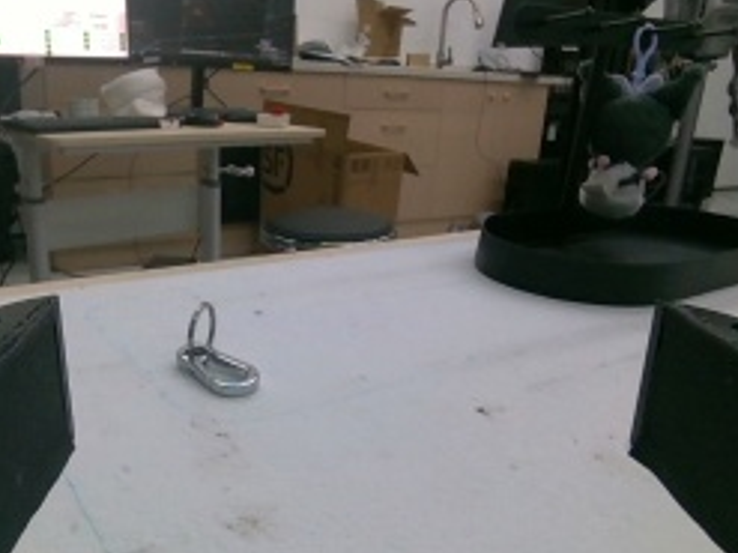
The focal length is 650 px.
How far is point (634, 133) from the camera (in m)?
0.53
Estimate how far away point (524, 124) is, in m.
3.40
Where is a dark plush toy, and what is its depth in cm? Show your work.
Position in the image: (637, 118)
Endpoints: (588, 210), (654, 75)
Span in pixels = sqrt((654 - 588)**2 + (210 - 75)**2) = 150 px
Physical span ~ 12.1 cm
Depth = focal length * physical span / span in pixels = 650 * 12.1 / 150 = 52.4 cm
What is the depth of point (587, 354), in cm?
35.4
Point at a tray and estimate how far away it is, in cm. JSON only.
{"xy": [658, 273], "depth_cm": 42.7}
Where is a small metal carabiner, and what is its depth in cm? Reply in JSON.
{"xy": [228, 375], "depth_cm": 30.5}
